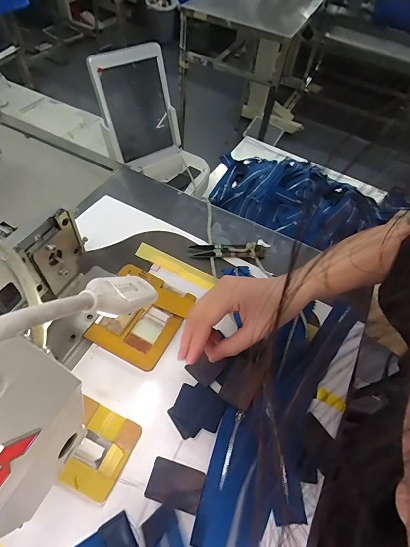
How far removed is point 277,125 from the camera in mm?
2156

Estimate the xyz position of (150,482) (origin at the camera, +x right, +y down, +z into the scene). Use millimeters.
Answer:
(-52, 201, 305)

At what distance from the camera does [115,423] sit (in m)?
0.328

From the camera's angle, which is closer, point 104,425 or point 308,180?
point 104,425

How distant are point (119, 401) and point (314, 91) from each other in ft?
9.218

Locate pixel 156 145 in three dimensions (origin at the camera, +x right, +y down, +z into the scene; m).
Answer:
(-0.108, -0.283, 0.702)

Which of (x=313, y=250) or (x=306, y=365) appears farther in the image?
(x=313, y=250)

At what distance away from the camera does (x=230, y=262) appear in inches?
18.12

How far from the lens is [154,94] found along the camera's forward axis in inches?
25.55

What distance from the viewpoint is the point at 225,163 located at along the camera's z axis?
1024mm

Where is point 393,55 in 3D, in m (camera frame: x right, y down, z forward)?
(1.267, -1.467, 2.132)

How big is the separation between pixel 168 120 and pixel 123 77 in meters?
0.121

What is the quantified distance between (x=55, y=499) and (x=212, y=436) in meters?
0.154

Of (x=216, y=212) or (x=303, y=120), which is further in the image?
(x=303, y=120)

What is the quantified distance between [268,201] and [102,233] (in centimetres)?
46.3

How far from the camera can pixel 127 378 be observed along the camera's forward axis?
14.06 inches

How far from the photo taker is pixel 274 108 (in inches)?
88.72

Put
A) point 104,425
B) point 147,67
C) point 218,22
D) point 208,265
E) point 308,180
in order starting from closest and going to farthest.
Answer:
point 104,425 → point 208,265 → point 147,67 → point 308,180 → point 218,22

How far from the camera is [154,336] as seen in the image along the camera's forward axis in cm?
38.7

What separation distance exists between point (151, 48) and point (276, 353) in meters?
0.596

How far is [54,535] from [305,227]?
751mm

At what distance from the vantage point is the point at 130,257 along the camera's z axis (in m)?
0.446

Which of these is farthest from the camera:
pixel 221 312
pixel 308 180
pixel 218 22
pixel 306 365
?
pixel 218 22
